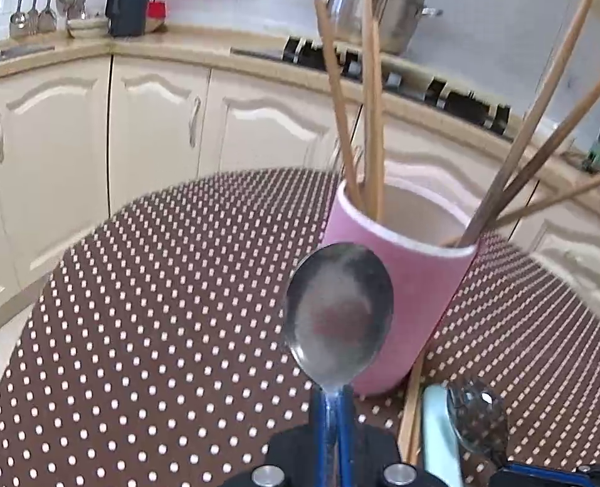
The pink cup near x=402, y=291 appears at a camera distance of 18 centimeters.
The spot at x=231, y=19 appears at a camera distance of 140 centimeters.
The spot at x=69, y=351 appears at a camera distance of 20 centimeters.
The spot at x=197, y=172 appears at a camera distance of 106 centimeters.
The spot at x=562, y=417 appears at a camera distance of 23 centimeters.
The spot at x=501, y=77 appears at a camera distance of 109 centimeters.
